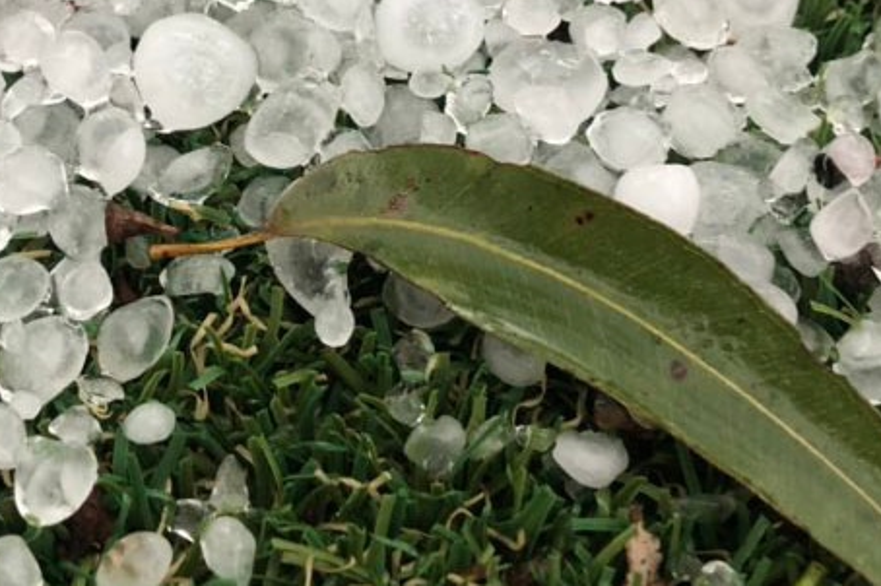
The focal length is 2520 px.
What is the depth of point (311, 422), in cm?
36.8
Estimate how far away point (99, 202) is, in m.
0.380
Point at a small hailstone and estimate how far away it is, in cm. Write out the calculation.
Location: (193, 70)
Opposite edges: (134, 66), (255, 74)
Span in the image = √((255 - 134)² + (74 - 66)²) = 121 px
Actual span ≈ 1.8 cm
Distance from the camera = focal length · actual span / span in the image = 2520 · 1.8 / 121 = 37.5 cm
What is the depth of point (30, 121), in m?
0.384
